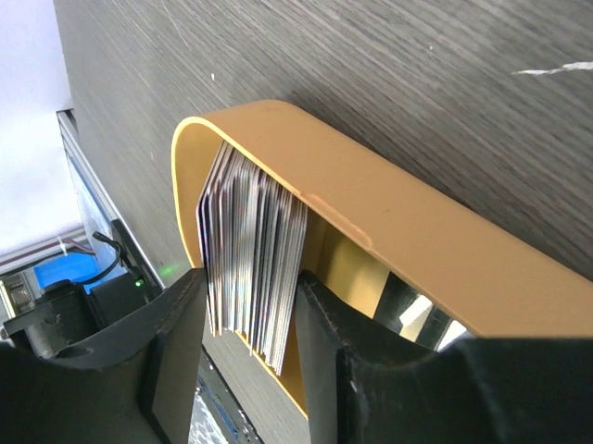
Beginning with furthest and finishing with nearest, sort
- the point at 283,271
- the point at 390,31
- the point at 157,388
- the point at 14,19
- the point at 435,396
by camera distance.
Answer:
the point at 14,19, the point at 283,271, the point at 390,31, the point at 157,388, the point at 435,396

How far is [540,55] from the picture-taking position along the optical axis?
0.317ft

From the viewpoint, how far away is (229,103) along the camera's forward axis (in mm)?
203

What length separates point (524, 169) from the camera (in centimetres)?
10.8

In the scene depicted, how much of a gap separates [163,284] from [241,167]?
34.6cm

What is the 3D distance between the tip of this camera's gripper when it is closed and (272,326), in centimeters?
2.5

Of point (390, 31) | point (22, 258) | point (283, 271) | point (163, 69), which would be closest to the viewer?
point (390, 31)

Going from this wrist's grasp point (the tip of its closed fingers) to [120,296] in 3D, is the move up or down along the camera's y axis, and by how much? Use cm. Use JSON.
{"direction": "down", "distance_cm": 6.6}

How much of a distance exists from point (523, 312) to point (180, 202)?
0.143 metres

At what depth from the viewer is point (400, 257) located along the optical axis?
9.6 centimetres

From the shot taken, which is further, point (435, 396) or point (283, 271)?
point (283, 271)

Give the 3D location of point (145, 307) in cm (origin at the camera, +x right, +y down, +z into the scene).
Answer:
(-3.8, 2.2, 9.8)

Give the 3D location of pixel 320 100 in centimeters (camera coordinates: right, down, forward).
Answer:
(0.9, -4.6, 15.4)

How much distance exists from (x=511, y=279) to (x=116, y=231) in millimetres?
485

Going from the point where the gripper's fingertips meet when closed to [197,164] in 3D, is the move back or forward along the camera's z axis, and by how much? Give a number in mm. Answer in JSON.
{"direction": "forward", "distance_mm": 24}

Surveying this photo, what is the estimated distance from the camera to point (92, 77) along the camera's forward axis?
0.371 m

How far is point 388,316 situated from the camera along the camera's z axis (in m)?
0.154

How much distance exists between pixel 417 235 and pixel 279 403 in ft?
0.798

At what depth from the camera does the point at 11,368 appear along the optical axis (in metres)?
0.033

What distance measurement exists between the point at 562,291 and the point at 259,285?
3.68 inches

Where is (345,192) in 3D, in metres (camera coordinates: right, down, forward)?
(0.013, -0.008, 0.113)

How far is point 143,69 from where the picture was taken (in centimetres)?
27.0

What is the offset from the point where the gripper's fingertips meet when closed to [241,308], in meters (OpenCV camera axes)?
(-0.004, 0.015, 0.013)

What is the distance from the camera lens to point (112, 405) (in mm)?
50

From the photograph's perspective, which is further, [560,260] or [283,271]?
[283,271]

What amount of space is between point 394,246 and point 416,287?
0.039ft
